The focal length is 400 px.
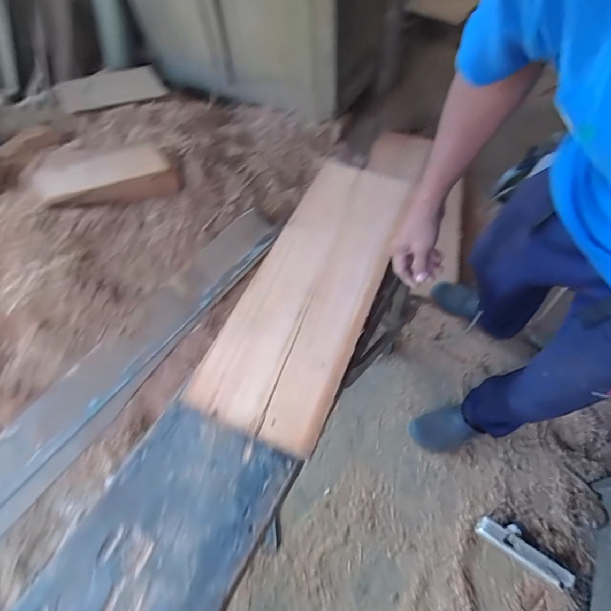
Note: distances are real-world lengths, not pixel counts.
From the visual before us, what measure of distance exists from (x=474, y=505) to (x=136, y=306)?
1.074 m

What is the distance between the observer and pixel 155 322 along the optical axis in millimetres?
1164

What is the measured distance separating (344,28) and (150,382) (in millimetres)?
1410

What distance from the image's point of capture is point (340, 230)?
0.916 m

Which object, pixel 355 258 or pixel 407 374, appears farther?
pixel 407 374

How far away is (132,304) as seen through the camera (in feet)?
3.742

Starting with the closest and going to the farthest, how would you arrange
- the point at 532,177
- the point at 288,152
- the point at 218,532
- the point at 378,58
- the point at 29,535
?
the point at 218,532 < the point at 532,177 < the point at 29,535 < the point at 288,152 < the point at 378,58

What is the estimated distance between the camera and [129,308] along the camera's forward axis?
1.137m

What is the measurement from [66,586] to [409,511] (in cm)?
79.7

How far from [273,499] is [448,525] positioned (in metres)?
0.638

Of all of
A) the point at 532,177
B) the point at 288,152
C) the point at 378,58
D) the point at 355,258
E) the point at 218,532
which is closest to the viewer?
the point at 218,532

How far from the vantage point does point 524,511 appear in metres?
1.037

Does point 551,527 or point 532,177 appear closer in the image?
point 532,177

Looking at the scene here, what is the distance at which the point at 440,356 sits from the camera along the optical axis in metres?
1.283

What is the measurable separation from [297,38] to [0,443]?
5.700 feet

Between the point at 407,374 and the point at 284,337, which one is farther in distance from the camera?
the point at 407,374

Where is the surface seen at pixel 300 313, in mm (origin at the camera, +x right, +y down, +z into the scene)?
(-10, 17, 803)

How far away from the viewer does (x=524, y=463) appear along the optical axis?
1.111 m

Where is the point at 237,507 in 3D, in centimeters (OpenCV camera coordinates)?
(-10.6, 31.7, 62.2)

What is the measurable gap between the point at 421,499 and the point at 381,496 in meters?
0.107

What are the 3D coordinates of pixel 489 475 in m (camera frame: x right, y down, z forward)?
(0.509, 0.471, 1.093)

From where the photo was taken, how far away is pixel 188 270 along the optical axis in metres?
1.202

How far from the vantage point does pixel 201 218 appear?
1276mm
